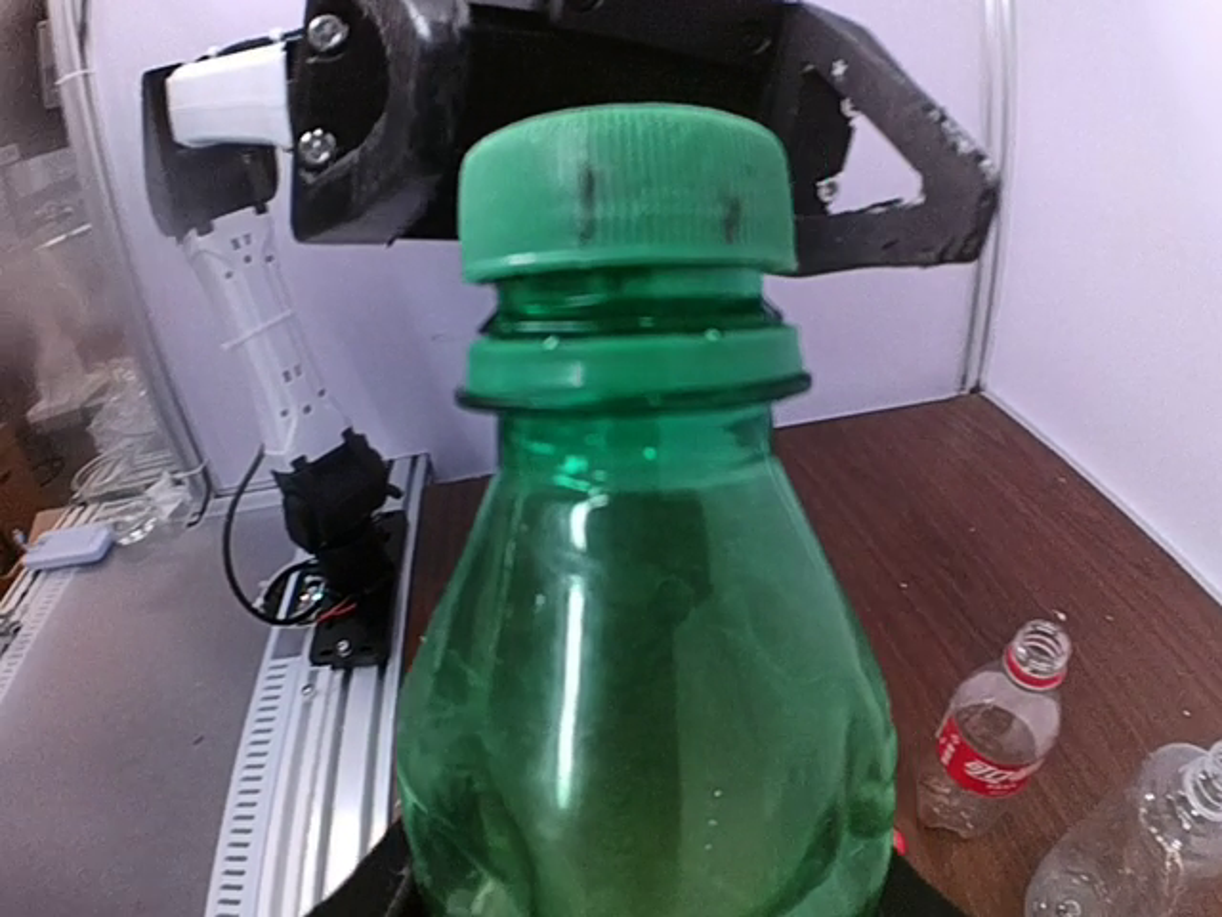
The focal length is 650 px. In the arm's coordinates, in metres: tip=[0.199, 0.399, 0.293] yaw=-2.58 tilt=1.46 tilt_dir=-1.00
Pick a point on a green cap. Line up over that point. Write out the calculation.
Green cap: at (613, 186)
Going straight down, the gripper lands at: (630, 801)
Offset right in the image: about 0.005 m, ignoring height (the point only appears left of the landing spot because of the viewpoint)
Offset up in the image: about -0.005 m, ignoring height (the point only appears above the landing spot because of the viewpoint)
Image right, in the arm's axes = (cos(yaw), sin(yaw)) = (cos(-2.58), sin(-2.58)) = (-0.846, -0.533)
Image up, in the arm's axes = (-sin(yaw), cos(yaw)) = (0.533, -0.846)
Move = offset right * image right + offset up * image up = 0.005 * (-0.846, -0.533) + (-0.005) * (0.533, -0.846) = (-0.007, 0.002) m
Goal = tip + move = (0.199, 0.399) + (-0.007, 0.002) = (0.192, 0.401) m
Length of the move = sqrt((-0.007)^2 + 0.002^2) = 0.007 m
Lined up before the move (within 0.02 m)? 0.007 < 0.02, so yes
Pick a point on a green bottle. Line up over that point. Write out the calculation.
Green bottle: at (646, 730)
Going straight down, the gripper lands at: (630, 801)
Offset right in the image: about 0.004 m
Offset up in the image: about -0.022 m, ignoring height (the point only appears above the landing spot because of the viewpoint)
Image right, in the arm's axes = (cos(yaw), sin(yaw)) = (cos(-2.58), sin(-2.58)) = (-0.846, -0.533)
Image up, in the arm's axes = (-sin(yaw), cos(yaw)) = (0.533, -0.846)
Move = offset right * image right + offset up * image up = 0.004 * (-0.846, -0.533) + (-0.022) * (0.533, -0.846) = (-0.015, 0.016) m
Goal = tip + move = (0.199, 0.399) + (-0.015, 0.016) = (0.184, 0.415) m
Length of the move = sqrt((-0.015)^2 + 0.016^2) = 0.022 m
Lined up before the move (within 0.02 m)? 0.022 >= 0.02, so no
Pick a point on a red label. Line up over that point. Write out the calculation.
Red label: at (986, 778)
Going straight down, the gripper lands at: (630, 801)
Offset right in the image: about 0.166 m
Offset up in the image: about 0.094 m
Image right, in the arm's axes = (cos(yaw), sin(yaw)) = (cos(-2.58), sin(-2.58)) = (-0.846, -0.533)
Image up, in the arm's axes = (-sin(yaw), cos(yaw)) = (0.533, -0.846)
Move = offset right * image right + offset up * image up = 0.166 * (-0.846, -0.533) + 0.094 * (0.533, -0.846) = (-0.090, -0.168) m
Goal = tip + move = (0.199, 0.399) + (-0.090, -0.168) = (0.109, 0.231) m
Length of the move = sqrt((-0.090)^2 + (-0.168)^2) = 0.191 m
Lined up before the move (within 0.02 m)? 0.191 >= 0.02, so no
